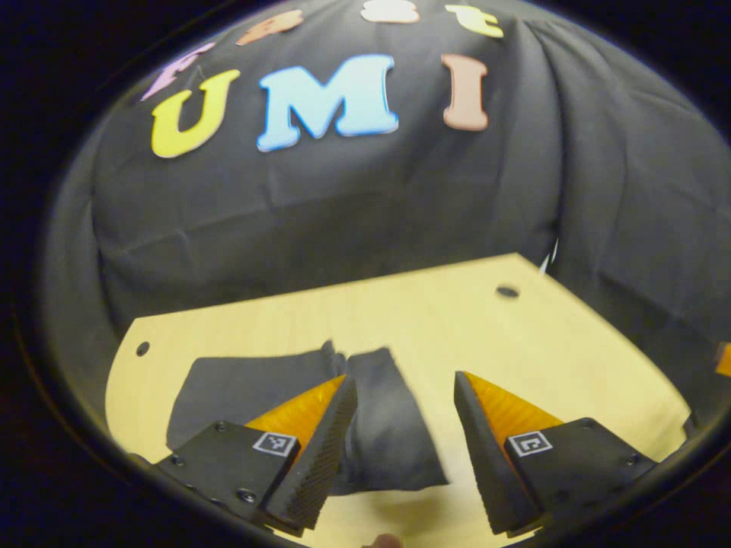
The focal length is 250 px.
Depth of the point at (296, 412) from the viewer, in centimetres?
The point at (296, 412) sits about 9.5 centimetres away.

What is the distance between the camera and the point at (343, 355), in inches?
Around 15.8 inches.

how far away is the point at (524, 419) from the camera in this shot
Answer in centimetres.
The point at (524, 419) sits about 6.8 centimetres away.

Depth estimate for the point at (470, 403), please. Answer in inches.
The camera is 3.6 inches from the point at (470, 403).

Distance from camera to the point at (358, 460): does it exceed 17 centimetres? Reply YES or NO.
YES.

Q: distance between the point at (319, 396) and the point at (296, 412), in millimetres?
Estimated: 20 millimetres.

